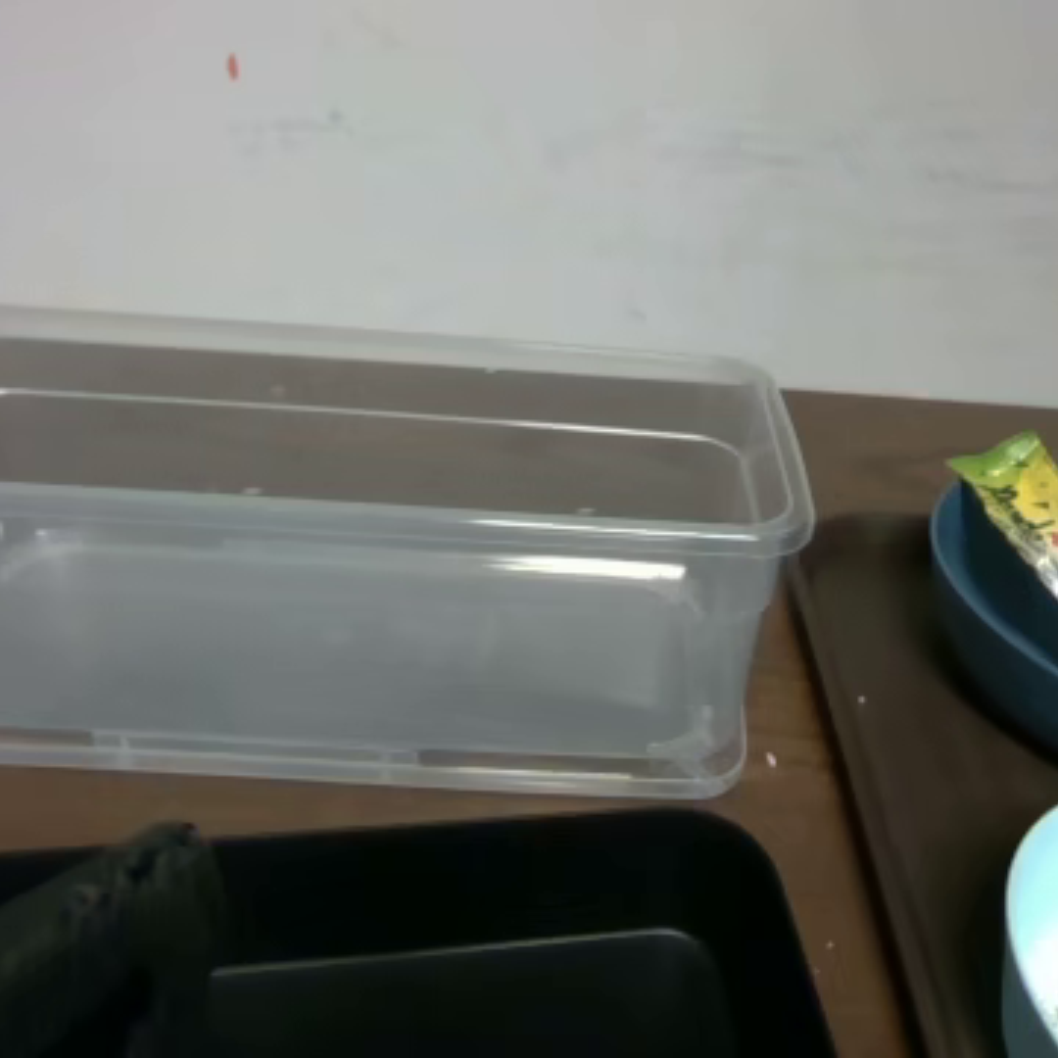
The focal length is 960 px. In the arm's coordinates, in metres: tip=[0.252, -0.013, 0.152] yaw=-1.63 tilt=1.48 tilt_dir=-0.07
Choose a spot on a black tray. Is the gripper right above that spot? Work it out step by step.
Black tray: at (565, 936)
Where the gripper would land: below the picture
Offset right in the picture ≈ -0.006 m
Offset up in the picture ≈ 0.105 m
Picture right, in the arm's axes = (cos(yaw), sin(yaw)) = (cos(-1.63), sin(-1.63)) = (-0.059, -0.998)
Picture up, in the arm's axes = (-sin(yaw), cos(yaw)) = (0.998, -0.059)
Move = offset right * picture right + offset up * picture up = -0.006 * (-0.059, -0.998) + 0.105 * (0.998, -0.059) = (0.105, 0.000) m
Target = tip + move = (0.252, -0.013) + (0.105, 0.000) = (0.357, -0.013) m
Length of the move = sqrt(0.105^2 + 0.000^2) = 0.105 m
Lined up (within 0.02 m)? 0.105 >= 0.02, so no
